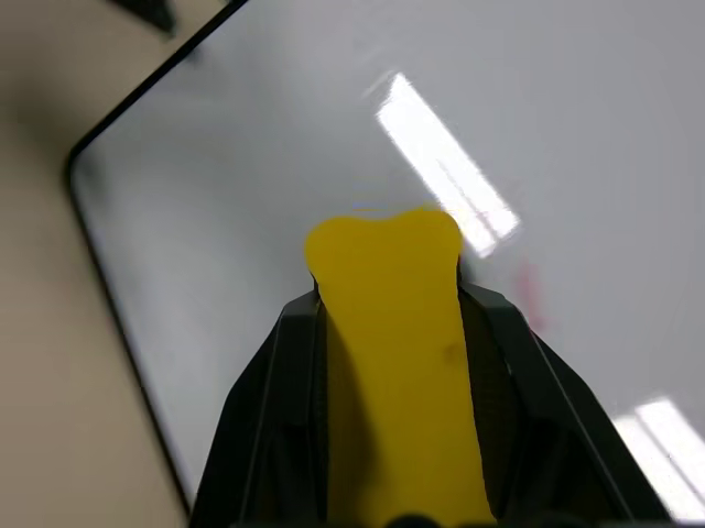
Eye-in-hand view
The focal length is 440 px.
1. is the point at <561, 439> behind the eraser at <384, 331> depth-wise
No
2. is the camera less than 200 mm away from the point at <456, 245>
Yes
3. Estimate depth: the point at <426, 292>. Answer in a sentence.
The camera sees the point at <426, 292> at a depth of 91 mm.
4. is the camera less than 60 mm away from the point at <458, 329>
No
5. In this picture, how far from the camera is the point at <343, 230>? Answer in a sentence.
In camera coordinates, the point at <343, 230> has a depth of 98 mm.
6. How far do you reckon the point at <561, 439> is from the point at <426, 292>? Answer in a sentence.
The direct distance between the point at <561, 439> and the point at <426, 292> works out to 38 mm.
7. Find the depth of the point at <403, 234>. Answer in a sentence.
The point at <403, 234> sits 97 mm from the camera.
